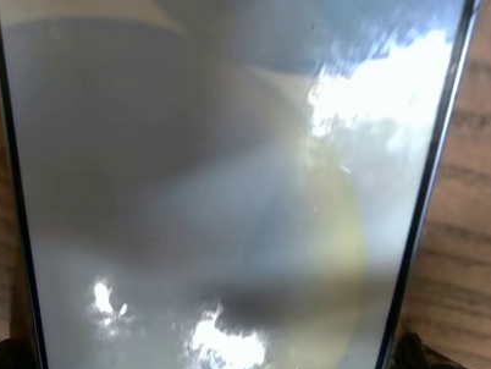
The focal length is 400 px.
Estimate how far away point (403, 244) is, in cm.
8.1
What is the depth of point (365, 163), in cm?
7.4
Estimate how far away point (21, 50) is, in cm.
6.7
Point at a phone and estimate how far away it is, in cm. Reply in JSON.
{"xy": [225, 124], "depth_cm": 7.1}
